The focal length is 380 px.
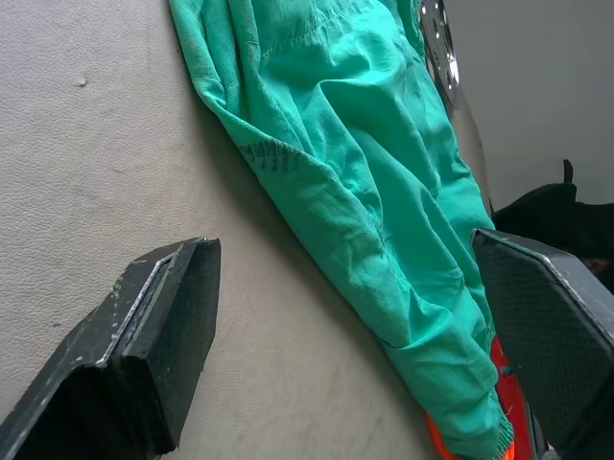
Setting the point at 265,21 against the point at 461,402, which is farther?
the point at 461,402

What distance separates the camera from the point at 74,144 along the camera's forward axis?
3.38 inches

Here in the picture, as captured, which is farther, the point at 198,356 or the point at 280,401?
the point at 280,401

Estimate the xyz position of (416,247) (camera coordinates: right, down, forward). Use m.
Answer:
(0.060, 0.011, 0.208)

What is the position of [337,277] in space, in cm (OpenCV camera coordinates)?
(1.2, 2.0, 15.3)

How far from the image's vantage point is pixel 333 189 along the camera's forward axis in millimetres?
137

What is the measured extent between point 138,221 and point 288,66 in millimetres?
96

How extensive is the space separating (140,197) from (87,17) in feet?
0.155

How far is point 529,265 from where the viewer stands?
0.249 feet

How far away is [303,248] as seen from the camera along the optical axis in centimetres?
14.9

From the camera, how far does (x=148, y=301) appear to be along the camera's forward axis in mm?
67

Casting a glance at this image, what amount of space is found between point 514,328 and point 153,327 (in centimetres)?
7.3

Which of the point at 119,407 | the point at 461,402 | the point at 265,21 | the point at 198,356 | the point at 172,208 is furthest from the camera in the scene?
the point at 461,402

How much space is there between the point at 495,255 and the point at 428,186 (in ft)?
0.482

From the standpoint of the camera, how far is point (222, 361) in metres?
0.106

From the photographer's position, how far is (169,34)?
0.114m

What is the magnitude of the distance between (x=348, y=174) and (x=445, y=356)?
0.100 metres

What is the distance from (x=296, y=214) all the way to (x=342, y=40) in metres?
0.115

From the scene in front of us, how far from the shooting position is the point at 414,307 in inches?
7.27

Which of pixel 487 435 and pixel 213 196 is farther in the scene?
pixel 487 435

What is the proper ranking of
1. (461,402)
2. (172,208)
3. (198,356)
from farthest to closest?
(461,402) → (172,208) → (198,356)

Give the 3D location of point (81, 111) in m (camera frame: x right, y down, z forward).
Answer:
(-0.053, -0.028, 0.088)

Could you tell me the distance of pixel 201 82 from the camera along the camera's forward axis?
0.116m
